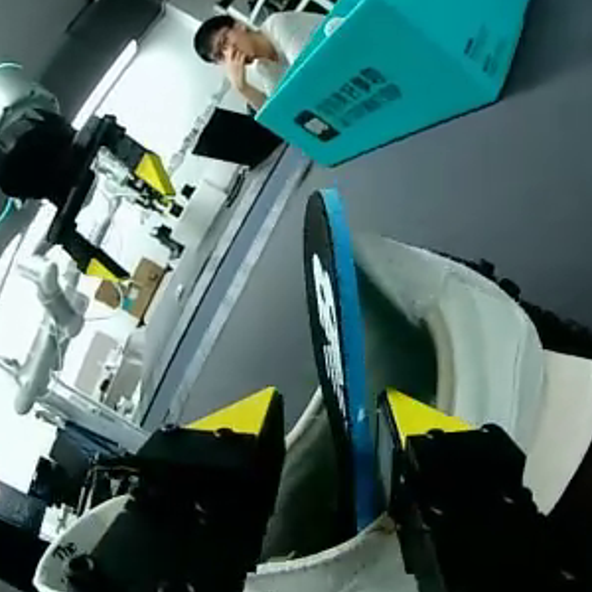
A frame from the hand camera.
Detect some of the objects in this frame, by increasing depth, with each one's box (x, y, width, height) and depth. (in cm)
1. black laptop: [193, 109, 89, 59], 135.9 cm
2. cardboard box: [95, 259, 71, 63], 409.8 cm

